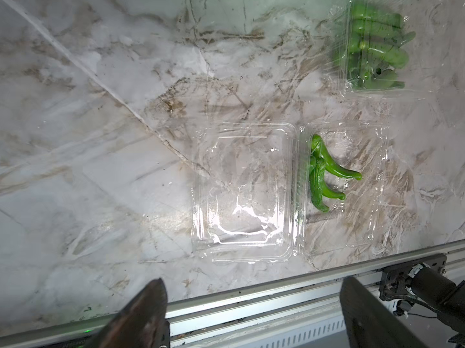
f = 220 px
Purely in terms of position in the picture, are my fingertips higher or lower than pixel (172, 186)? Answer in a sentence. The fingertips are lower in the picture.
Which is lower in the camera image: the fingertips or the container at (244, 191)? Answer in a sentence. In the camera image, the fingertips appear lower than the container at (244, 191).
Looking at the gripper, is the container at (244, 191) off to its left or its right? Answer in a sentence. With respect to the fingers, the container at (244, 191) is located on the left.
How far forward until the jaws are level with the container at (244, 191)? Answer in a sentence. The forward distance from the fingertips along the gripper's axis to the container at (244, 191) is 192 millimeters.
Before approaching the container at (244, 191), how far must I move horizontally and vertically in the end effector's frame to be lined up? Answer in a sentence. The alignment correction needed for the container at (244, 191) in the gripper's frame is 15 millimeters left and 79 millimeters down.
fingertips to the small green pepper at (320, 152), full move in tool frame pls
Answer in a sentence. The hand-frame displacement from the fingertips to the small green pepper at (320, 152) is 93 millimeters right, 38 millimeters down and 223 millimeters forward.
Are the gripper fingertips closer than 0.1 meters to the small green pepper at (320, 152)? No.
